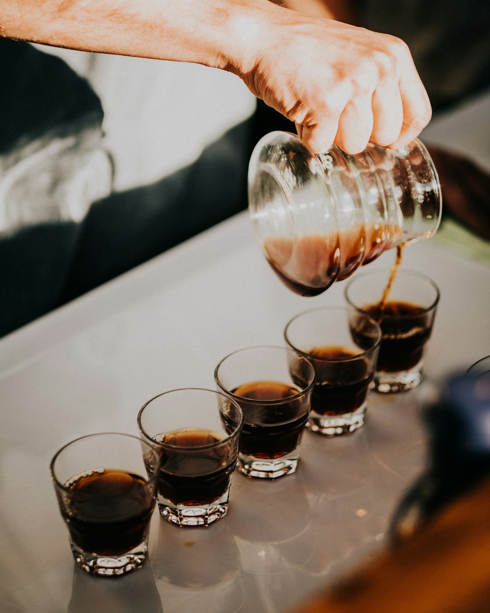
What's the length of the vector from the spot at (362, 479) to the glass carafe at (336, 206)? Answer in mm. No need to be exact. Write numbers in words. one hundred seventy-five millimetres
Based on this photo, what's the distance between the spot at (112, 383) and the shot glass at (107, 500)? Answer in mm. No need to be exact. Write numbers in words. one hundred sixty-eight millimetres
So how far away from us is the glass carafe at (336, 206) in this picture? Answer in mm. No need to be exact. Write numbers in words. six hundred seventy-four millimetres
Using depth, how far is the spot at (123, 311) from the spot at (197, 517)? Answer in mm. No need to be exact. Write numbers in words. two hundred fifty-five millimetres
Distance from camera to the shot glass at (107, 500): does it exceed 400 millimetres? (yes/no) yes
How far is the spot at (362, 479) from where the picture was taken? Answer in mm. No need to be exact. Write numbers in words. six hundred seventy-nine millimetres
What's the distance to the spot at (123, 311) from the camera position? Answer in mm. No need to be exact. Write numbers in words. eight hundred fifty-eight millimetres
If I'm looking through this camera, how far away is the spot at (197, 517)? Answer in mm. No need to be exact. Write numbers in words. six hundred forty-six millimetres
